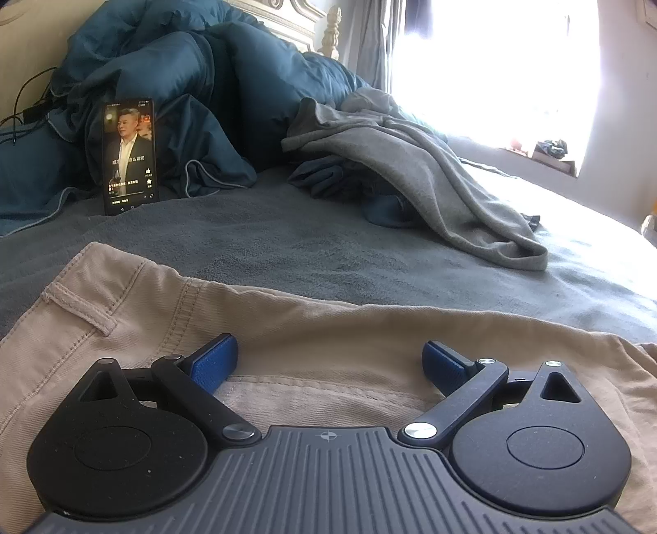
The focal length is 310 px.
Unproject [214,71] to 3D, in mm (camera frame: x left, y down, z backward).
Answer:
(192, -332, -408)

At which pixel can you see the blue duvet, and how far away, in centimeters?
(196, 82), 38.5 centimeters

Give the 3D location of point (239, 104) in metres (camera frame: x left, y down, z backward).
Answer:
(0.157, -0.288, -0.465)

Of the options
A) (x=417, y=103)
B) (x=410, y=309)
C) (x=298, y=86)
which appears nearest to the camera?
(x=410, y=309)

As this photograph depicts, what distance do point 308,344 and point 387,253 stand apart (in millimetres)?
172

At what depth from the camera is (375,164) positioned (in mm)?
360

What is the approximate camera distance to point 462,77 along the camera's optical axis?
1780 millimetres

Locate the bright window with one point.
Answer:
(493, 62)

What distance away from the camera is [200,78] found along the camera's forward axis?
38.7 cm

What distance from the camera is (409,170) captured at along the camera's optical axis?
0.357m

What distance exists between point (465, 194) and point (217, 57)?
1.506 ft

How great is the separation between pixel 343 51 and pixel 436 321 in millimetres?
2016

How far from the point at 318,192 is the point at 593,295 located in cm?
38.7

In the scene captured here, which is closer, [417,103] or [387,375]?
[387,375]

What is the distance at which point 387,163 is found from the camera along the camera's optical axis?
14.08 inches

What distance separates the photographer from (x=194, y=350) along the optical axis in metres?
0.120

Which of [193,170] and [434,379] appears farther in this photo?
[193,170]

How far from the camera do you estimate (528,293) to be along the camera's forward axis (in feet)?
0.829

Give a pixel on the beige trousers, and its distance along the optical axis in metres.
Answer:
[287,329], 0.130 metres

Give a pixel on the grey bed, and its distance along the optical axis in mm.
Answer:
(329, 247), 274 mm

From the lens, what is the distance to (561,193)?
1.608 meters

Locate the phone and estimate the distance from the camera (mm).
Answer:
(131, 156), 298 mm
